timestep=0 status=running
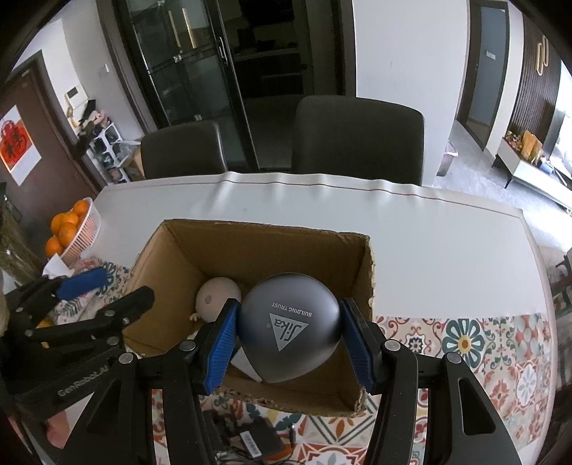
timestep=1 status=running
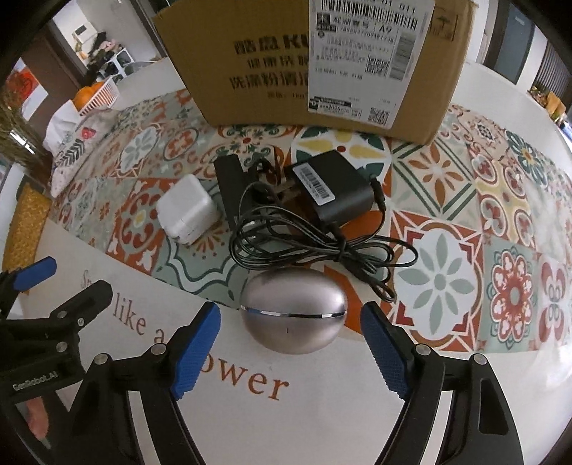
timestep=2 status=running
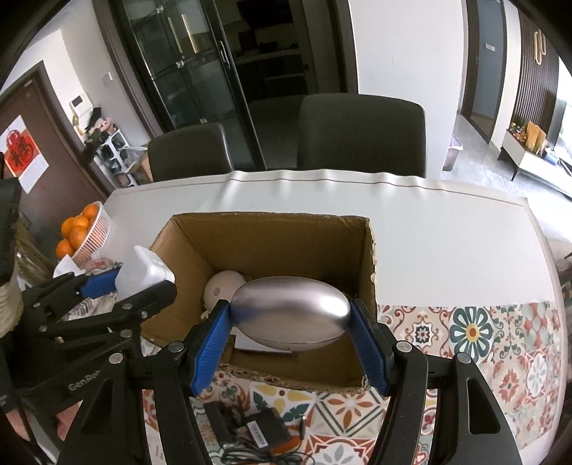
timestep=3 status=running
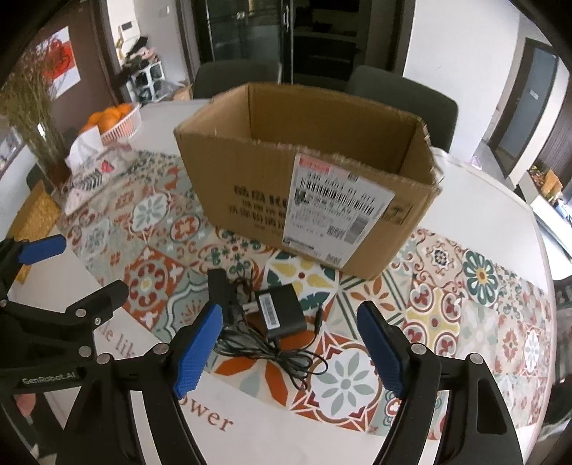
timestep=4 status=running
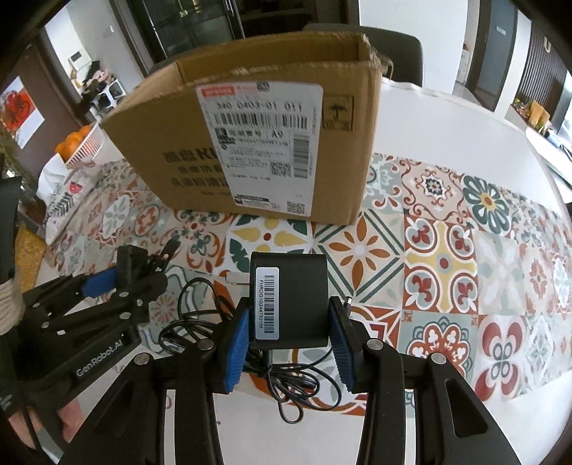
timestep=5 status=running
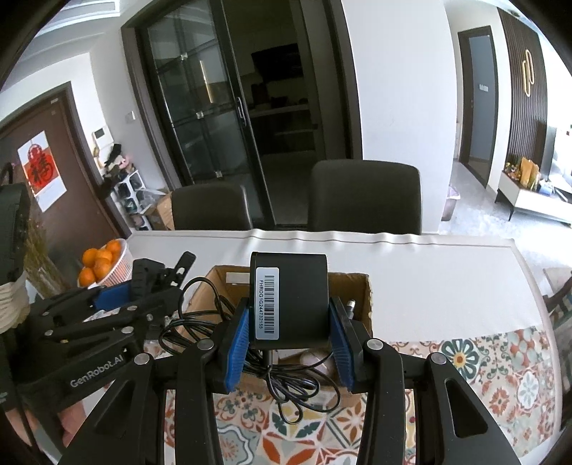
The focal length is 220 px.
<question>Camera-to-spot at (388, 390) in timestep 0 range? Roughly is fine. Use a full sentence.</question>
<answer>The spot at (388, 390) in timestep 0 appears at a camera distance of 54mm.</answer>
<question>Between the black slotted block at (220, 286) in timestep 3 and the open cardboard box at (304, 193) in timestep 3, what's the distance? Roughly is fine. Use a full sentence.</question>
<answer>As the crow flies, the black slotted block at (220, 286) in timestep 3 to the open cardboard box at (304, 193) in timestep 3 is 132mm.</answer>
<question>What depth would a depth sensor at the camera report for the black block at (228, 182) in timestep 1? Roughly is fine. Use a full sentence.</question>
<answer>The black block at (228, 182) in timestep 1 appears at a camera distance of 151mm.</answer>
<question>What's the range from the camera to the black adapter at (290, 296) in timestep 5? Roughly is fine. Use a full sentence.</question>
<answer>The distance from the camera to the black adapter at (290, 296) in timestep 5 is 112mm.</answer>
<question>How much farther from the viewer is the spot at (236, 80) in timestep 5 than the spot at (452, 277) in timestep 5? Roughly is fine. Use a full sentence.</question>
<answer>From the viewpoint, the spot at (236, 80) in timestep 5 is farther than the spot at (452, 277) in timestep 5 by approximately 701mm.</answer>
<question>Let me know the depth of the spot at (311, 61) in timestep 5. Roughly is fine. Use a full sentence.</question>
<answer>In camera coordinates, the spot at (311, 61) in timestep 5 has a depth of 1042mm.</answer>
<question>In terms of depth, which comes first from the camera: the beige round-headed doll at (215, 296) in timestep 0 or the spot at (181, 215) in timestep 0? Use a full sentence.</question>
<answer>Between the beige round-headed doll at (215, 296) in timestep 0 and the spot at (181, 215) in timestep 0, the one more in the foreground is the beige round-headed doll at (215, 296) in timestep 0.</answer>
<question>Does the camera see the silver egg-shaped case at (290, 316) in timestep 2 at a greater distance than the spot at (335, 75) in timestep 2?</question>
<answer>No.</answer>
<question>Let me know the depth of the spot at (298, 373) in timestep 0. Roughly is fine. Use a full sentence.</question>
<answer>Measured from the camera, the spot at (298, 373) in timestep 0 is 97mm away.</answer>
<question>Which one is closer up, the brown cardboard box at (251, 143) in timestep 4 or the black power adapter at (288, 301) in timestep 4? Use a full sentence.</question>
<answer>For the brown cardboard box at (251, 143) in timestep 4 versus the black power adapter at (288, 301) in timestep 4, closer to the camera is the black power adapter.</answer>
